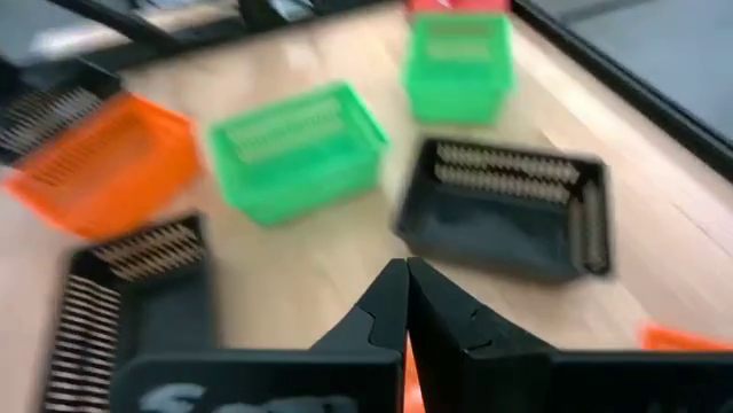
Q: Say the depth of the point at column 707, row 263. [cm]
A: Maybe 29.0 cm.
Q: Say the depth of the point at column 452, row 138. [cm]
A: Depth: 32.4 cm.
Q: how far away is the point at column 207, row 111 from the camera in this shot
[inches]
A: That's 18.3 in.
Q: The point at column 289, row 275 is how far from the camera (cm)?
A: Somewhere near 32.1 cm.
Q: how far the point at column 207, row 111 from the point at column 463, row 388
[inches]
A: Just about 19.0 in.
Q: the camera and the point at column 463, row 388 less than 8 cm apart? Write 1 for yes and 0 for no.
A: 1
